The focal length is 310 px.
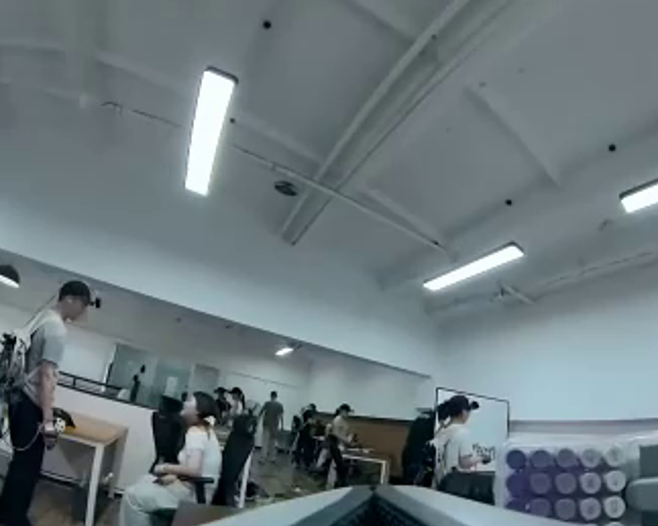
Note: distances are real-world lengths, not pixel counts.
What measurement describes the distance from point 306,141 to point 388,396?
452.4 centimetres

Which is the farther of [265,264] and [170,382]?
[170,382]

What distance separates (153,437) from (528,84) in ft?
13.306

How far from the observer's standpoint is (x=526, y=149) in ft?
7.593

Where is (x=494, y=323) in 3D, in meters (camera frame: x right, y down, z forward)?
(2.337, 0.775, 3.930)

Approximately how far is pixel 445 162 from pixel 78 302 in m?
2.996

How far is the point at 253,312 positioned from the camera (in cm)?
360.4

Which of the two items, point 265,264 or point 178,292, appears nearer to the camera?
point 178,292

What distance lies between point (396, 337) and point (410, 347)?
0.990ft

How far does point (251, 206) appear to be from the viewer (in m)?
3.952

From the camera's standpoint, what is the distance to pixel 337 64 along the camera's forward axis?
7.416 ft

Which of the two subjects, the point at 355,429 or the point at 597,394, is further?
the point at 355,429

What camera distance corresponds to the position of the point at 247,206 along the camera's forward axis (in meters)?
3.977

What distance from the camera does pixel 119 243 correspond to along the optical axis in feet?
10.597

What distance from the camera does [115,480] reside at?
2.201m

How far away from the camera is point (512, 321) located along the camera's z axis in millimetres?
3693

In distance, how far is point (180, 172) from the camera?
3.640m

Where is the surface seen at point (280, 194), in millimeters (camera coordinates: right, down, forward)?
(-565, -799, 3659)

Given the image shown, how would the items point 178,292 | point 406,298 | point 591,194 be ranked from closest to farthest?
1. point 591,194
2. point 178,292
3. point 406,298

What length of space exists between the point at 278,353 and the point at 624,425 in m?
5.405

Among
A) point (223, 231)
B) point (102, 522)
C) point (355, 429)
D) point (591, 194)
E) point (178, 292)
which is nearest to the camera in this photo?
point (102, 522)

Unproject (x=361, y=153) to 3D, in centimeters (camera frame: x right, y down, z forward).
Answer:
(27.4, -97.1, 275.0)

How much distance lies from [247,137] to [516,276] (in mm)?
3422
